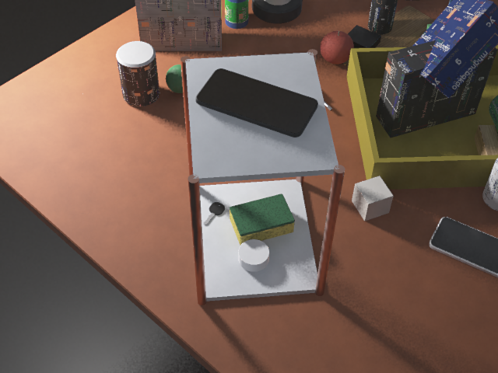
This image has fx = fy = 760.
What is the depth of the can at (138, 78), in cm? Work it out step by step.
True size ≈ 12.6 cm
Edges: (134, 41), (142, 106)
Apparent size = √((142 - 134)² + (106 - 41)²) = 65 px
Distance = focal length · true size / apparent size = 760 · 12.6 / 65 = 147.3 cm
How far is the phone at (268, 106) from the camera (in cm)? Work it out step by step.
True size ≈ 16.1 cm
Edges: (204, 84), (310, 120)
Apparent size = √((310 - 204)² + (120 - 84)²) = 112 px
Distance = focal length · true size / apparent size = 760 · 16.1 / 112 = 109.3 cm
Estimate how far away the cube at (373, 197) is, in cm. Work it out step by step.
True size ≈ 6.9 cm
Edges: (354, 204), (390, 192)
Apparent size = √((390 - 354)² + (204 - 192)²) = 38 px
Distance = focal length · true size / apparent size = 760 · 6.9 / 38 = 138.0 cm
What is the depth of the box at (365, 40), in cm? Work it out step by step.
True size ≈ 6.5 cm
Edges: (349, 33), (376, 45)
Apparent size = √((376 - 349)² + (45 - 33)²) = 30 px
Distance = focal length · true size / apparent size = 760 · 6.5 / 30 = 164.7 cm
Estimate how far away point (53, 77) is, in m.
1.539
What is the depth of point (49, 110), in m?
1.478
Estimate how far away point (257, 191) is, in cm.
134.2
